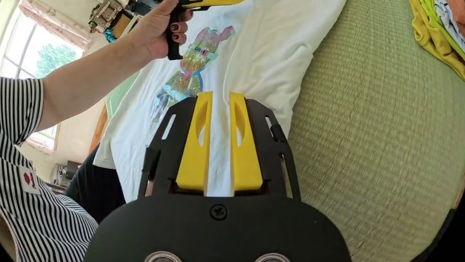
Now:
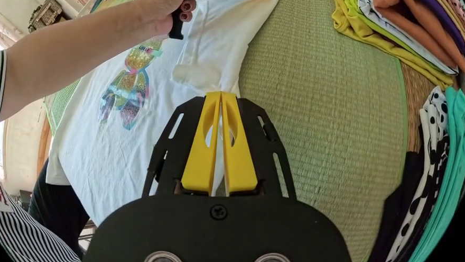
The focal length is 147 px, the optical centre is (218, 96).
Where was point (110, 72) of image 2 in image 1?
[165, 71]
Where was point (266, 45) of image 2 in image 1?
[340, 56]
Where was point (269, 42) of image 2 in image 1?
[344, 52]
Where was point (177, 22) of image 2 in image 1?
moved
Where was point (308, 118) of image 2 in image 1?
[378, 160]
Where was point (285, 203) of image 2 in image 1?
on the gripper
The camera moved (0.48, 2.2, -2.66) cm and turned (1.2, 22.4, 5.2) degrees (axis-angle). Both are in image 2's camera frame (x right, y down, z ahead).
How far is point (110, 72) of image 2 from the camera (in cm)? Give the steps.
Match in image 1: (165, 71)
Lens distortion: too large to triangulate
Estimated depth ~ 30.8 cm
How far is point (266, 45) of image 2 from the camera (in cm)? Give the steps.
Match in image 1: (340, 56)
Lens distortion: too large to triangulate
Estimated depth ~ 20.0 cm
